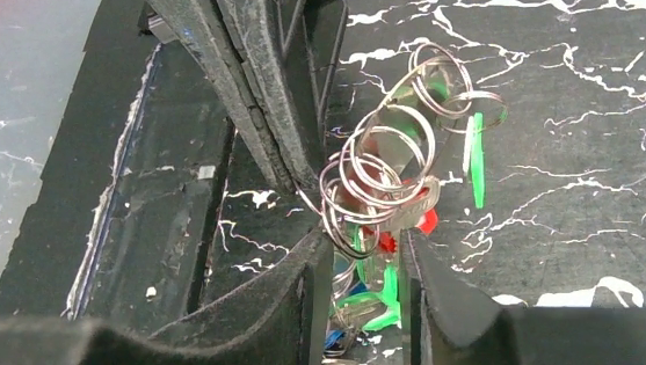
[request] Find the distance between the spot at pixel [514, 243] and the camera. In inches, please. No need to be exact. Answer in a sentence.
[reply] The spot at pixel [514, 243] lies at roughly 9 in from the camera.
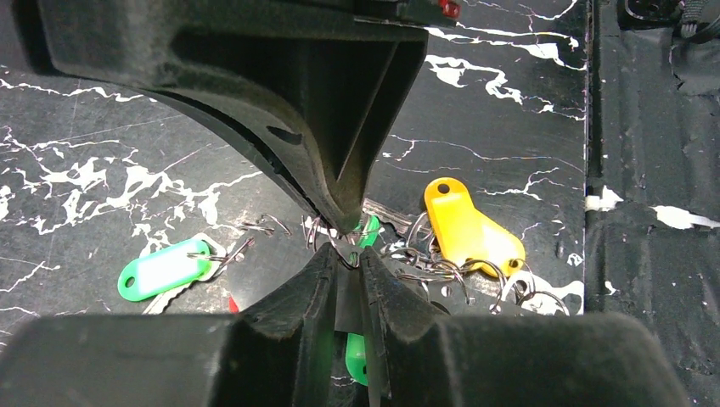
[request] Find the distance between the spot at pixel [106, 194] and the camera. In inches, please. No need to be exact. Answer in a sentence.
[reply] The spot at pixel [106, 194] lies at roughly 8 in from the camera.
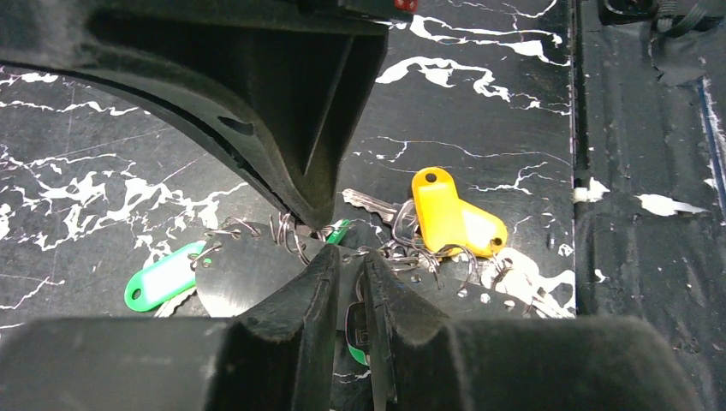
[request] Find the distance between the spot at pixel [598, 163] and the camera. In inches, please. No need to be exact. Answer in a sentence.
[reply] The spot at pixel [598, 163] lies at roughly 8 in from the camera.
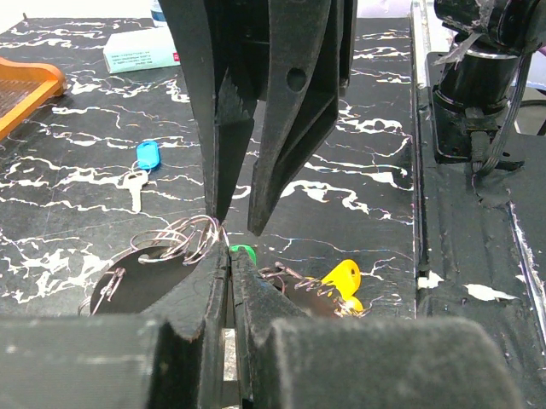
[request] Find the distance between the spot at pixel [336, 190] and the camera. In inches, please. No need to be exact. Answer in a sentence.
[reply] The spot at pixel [336, 190] lies at roughly 13 in from the camera.
